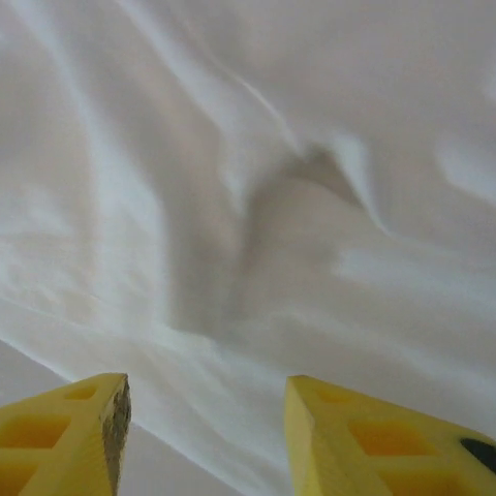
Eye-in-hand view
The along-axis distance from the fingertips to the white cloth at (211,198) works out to 68 millimetres.
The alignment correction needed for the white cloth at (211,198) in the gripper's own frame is 1 millimetre right and 23 millimetres up.
